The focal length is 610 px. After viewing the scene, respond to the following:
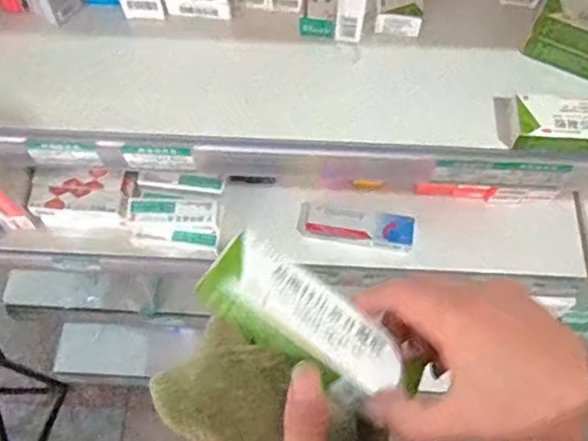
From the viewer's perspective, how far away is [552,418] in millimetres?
297

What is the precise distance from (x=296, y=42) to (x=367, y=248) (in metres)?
0.301

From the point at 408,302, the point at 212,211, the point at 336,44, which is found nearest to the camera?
the point at 408,302

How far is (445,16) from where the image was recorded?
0.566m

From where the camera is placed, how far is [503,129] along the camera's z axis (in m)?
0.514

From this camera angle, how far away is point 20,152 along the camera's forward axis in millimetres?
535

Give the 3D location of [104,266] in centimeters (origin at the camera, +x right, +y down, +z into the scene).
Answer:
(-24.5, 6.0, 79.7)

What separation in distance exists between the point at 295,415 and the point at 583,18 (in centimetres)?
41.3

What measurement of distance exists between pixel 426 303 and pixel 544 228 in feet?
1.815

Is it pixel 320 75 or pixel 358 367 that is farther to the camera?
pixel 320 75

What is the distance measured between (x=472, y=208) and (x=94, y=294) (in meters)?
0.628

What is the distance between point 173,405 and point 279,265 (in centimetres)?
9.6

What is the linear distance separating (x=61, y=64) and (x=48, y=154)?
9.4 cm

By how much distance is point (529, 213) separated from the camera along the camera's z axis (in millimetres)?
812

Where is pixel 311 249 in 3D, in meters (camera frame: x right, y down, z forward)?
(0.023, 0.037, 0.777)

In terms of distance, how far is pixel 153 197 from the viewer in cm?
78.4

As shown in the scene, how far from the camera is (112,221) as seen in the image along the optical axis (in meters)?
0.778

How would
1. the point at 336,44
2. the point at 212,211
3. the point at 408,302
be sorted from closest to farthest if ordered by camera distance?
the point at 408,302 → the point at 336,44 → the point at 212,211

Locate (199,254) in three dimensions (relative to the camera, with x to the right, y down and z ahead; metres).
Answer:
(-0.122, 0.045, 0.792)

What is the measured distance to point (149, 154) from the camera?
529mm

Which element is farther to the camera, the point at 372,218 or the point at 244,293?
the point at 372,218

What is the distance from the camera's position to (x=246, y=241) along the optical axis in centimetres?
35.4

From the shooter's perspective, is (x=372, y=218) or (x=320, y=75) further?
(x=372, y=218)
